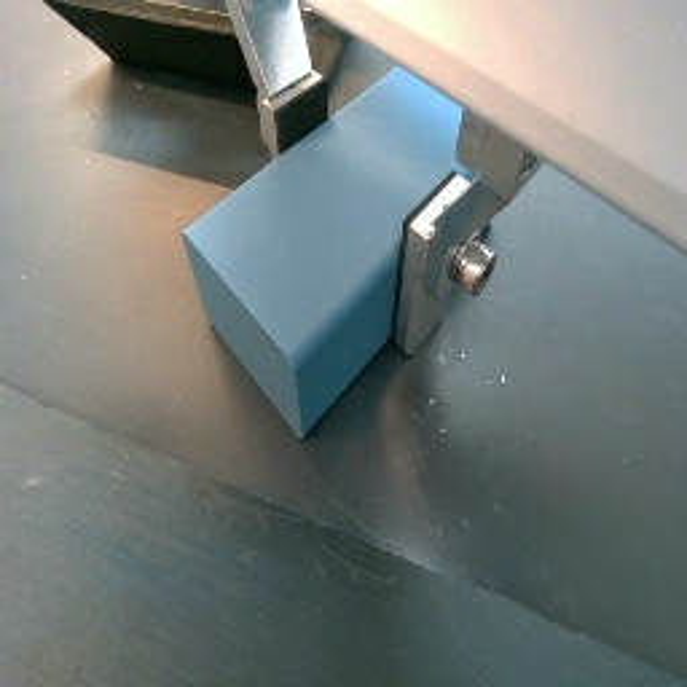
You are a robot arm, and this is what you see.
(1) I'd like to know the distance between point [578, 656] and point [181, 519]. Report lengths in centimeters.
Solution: I'd say 8.5 centimeters.
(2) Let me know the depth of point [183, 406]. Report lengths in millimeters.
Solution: The depth is 129 millimeters.
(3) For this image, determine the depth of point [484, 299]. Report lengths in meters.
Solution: 0.146 meters.
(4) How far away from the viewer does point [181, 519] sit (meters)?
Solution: Point [181, 519] sits about 0.091 meters away.
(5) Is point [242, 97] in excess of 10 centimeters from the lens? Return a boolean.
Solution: true
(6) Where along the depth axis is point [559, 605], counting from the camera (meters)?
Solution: About 0.102 meters from the camera.
